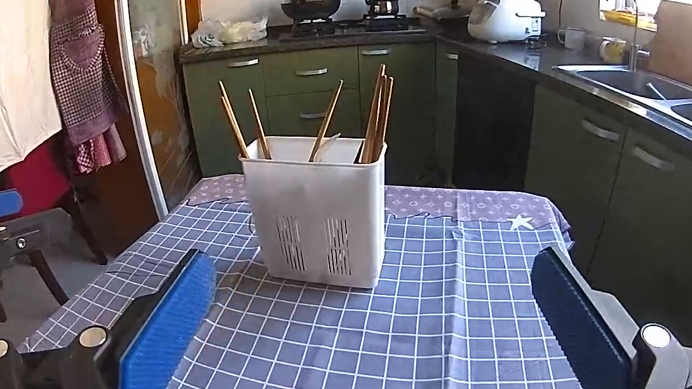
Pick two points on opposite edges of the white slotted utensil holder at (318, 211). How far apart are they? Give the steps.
True span ~ 13.9 cm
Edges: (251, 211), (384, 213)
Span in pixels = sqrt((384 - 251)**2 + (213 - 211)**2) = 133 px
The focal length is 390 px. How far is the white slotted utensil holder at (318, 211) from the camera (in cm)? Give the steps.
Distance from the camera = focal length * true span / span in pixels = 390 * 13.9 / 133 = 40.8 cm
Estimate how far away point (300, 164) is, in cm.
36.2
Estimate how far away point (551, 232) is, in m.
0.488
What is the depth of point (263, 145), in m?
0.422
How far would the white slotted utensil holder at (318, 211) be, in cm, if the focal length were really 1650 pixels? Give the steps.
Distance from the camera = focal length * true span / span in pixels = 1650 * 13.9 / 133 = 172.4 cm
